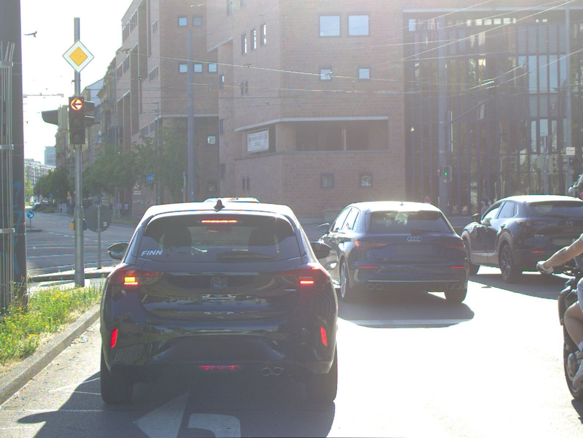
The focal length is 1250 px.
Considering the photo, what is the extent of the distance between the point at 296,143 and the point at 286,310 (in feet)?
233

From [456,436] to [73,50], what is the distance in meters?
14.4

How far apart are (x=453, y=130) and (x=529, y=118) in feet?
24.9

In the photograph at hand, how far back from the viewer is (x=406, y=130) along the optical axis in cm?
7778

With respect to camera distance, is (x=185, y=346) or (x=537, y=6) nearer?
(x=185, y=346)

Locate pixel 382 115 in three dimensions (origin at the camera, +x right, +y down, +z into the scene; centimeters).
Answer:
(565, -639, 7774)

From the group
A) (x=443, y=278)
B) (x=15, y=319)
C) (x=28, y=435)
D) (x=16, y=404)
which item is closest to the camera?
(x=28, y=435)

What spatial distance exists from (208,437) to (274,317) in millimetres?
1038

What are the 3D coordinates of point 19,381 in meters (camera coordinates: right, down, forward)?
(-2.06, 1.22, 9.45)

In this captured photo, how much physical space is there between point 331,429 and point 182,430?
0.98m

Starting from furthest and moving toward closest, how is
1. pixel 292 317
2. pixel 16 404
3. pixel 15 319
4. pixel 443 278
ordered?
pixel 443 278 > pixel 15 319 > pixel 16 404 > pixel 292 317

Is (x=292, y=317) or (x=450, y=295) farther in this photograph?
(x=450, y=295)

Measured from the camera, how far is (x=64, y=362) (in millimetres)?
11238

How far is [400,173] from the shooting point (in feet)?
255

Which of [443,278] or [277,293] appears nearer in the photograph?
[277,293]

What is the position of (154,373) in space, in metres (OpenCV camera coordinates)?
(-0.93, 1.03, 8.44)

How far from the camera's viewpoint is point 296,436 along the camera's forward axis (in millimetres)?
7919

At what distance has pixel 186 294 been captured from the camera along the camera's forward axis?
8448 mm

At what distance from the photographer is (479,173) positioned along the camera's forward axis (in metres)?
76.3

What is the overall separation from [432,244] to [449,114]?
6132cm

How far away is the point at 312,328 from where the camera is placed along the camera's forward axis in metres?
8.54

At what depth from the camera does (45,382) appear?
10205mm

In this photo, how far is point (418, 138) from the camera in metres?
78.4
